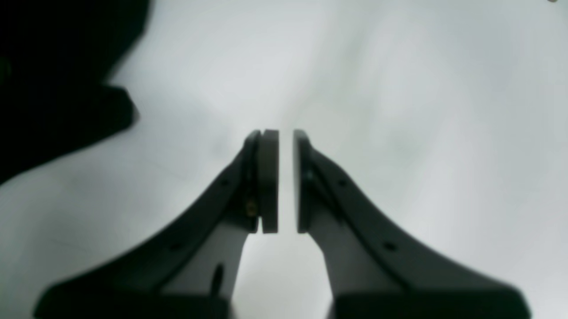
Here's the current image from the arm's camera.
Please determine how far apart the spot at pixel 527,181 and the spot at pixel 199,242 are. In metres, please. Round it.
0.39 metres
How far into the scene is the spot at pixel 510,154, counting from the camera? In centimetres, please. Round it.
29 centimetres
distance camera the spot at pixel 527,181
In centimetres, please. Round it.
29 centimetres
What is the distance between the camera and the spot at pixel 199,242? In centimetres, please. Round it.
6 centimetres
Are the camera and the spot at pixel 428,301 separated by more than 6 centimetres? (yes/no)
No
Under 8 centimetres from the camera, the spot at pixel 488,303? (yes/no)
Yes
